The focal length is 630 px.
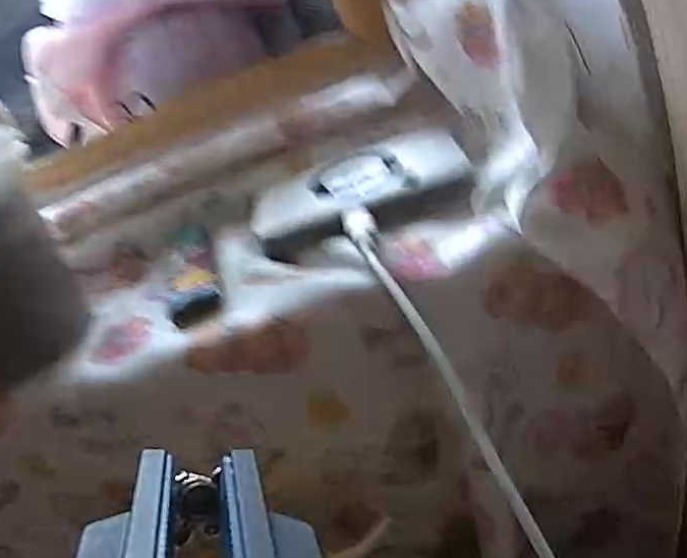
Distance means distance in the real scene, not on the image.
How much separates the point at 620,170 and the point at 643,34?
5.4cm

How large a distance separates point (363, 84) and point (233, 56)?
0.111 m

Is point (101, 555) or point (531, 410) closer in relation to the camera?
point (101, 555)

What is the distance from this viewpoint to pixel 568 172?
227 mm

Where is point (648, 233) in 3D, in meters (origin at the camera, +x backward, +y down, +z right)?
(-0.217, -0.018, 0.117)

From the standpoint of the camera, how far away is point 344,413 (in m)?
0.247

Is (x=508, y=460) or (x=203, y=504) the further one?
(x=508, y=460)

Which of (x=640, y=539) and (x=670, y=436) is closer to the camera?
(x=670, y=436)

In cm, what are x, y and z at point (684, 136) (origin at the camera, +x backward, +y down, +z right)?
(-19.4, -5.0, 12.3)

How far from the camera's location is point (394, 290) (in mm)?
209

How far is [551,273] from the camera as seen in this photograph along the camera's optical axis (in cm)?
22.5

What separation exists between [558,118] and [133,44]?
0.269 meters

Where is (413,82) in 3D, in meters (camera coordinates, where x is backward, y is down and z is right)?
(-0.315, -0.101, 0.040)

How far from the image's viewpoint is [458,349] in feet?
0.751

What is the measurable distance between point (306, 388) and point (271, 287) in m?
0.041

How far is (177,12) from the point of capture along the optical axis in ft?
1.193

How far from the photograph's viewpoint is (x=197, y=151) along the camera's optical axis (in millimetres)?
318

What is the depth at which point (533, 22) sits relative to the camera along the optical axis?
221 millimetres

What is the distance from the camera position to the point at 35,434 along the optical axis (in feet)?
0.770

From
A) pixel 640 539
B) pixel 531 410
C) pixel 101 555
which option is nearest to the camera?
pixel 101 555

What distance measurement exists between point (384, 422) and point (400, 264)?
6.9 cm

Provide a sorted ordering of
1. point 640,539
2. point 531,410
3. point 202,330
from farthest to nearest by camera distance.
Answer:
point 640,539, point 531,410, point 202,330
